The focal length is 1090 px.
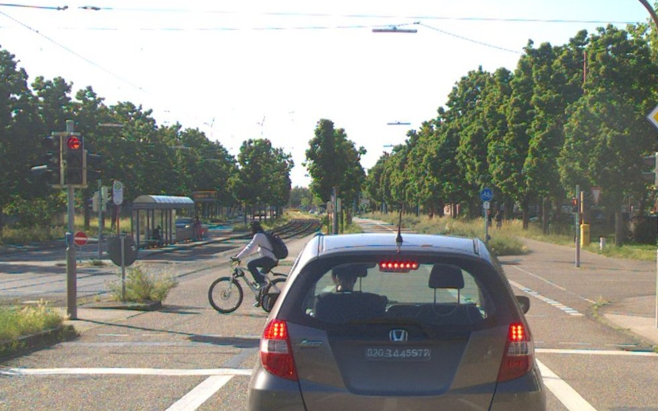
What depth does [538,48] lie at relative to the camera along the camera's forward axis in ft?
256

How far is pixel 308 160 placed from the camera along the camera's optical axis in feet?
221

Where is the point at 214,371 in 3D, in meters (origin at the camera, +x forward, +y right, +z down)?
(12.30, -1.28, 1.77)

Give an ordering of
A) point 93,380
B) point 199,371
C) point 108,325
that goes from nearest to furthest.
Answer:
point 93,380
point 199,371
point 108,325

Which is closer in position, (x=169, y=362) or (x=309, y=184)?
(x=169, y=362)

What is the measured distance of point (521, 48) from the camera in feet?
257

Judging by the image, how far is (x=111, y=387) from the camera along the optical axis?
11.1 metres

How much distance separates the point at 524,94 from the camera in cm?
7684

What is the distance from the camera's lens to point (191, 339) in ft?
52.5

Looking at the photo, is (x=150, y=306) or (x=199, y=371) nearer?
(x=199, y=371)

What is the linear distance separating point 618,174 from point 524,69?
2489 centimetres

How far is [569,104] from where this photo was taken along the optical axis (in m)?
65.1

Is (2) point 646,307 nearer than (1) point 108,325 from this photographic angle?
No

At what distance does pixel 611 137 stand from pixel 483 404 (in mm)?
47103

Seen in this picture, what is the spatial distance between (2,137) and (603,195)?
44.2 meters

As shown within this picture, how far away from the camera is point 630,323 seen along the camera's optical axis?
1924cm

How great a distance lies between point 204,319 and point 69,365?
6409mm

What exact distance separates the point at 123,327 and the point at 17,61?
68.5 m

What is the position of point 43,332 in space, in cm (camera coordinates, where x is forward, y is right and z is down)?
(1545, -392, 168)

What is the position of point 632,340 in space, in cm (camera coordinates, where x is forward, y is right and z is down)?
(1655, 470, 200)

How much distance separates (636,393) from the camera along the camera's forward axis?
35.0ft

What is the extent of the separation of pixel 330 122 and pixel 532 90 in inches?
644

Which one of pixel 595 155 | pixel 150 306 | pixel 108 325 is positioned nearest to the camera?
pixel 108 325
